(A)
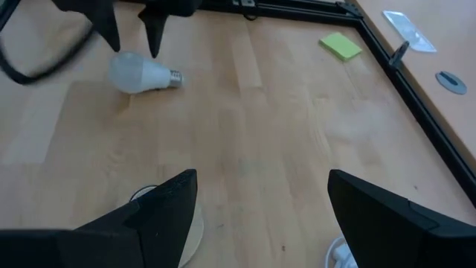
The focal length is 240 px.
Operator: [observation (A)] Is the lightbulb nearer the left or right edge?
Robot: left
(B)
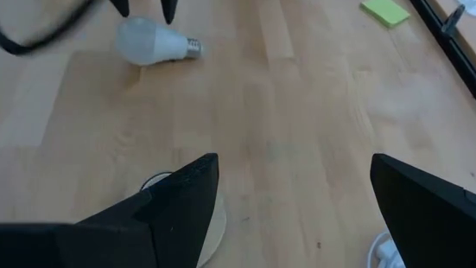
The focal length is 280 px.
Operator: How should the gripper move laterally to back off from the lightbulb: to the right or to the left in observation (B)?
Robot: right
